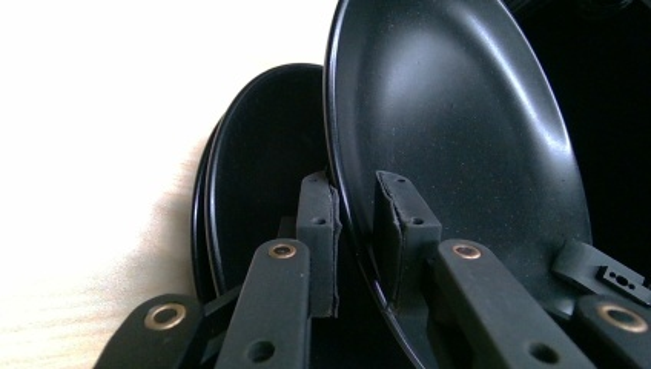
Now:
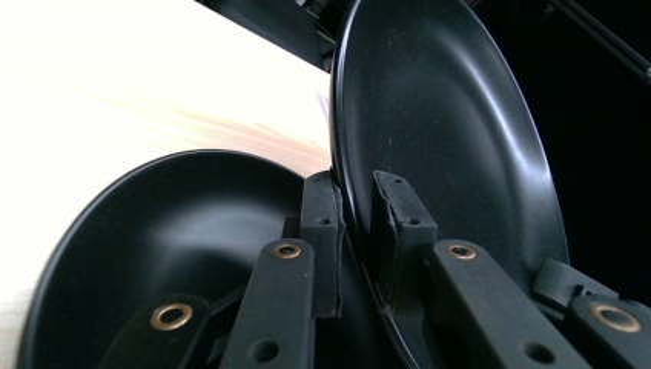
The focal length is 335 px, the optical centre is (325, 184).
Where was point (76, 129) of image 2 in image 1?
[202, 35]
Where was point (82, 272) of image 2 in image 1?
[239, 159]
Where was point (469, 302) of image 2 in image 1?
on the gripper
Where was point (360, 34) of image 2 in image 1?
moved
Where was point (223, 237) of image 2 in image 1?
hidden
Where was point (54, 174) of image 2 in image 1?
[187, 72]
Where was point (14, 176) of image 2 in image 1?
[156, 65]
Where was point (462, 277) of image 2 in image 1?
on the gripper
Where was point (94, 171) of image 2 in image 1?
[219, 78]
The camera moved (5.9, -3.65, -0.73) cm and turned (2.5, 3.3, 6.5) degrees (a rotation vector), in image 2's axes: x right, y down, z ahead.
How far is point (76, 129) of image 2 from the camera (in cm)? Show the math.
Match in image 1: (202, 35)
Lens distortion: small
Without the rotation = (202, 35) rotated by (-2.5, -3.3, -6.5) degrees = (166, 65)
Parallax in x = 166 - 76 = 90 px
Pixels from centre = 166 - 325 = -159 px
Depth = (focal length · move right - pixels from centre · move ahead) / parallax = (335 · 5.9 - (-159) · (-0.73)) / 90 = (1976.5 - 116.07) / 90 = 1860.43 / 90 = 20.7 cm
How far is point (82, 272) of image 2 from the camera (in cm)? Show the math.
Match in image 1: (239, 159)
Lens distortion: small
Without the rotation = (239, 159) rotated by (-2.5, -3.3, -6.5) degrees = (217, 184)
Parallax in x = 217 - 82 = 135 px
Pixels from centre = 217 - 325 = -108 px
Depth = (focal length · move right - pixels from centre · move ahead) / parallax = (335 · 5.9 - (-108) · (-0.73)) / 135 = (1976.5 - 78.84) / 135 = 1897.66 / 135 = 14.1 cm
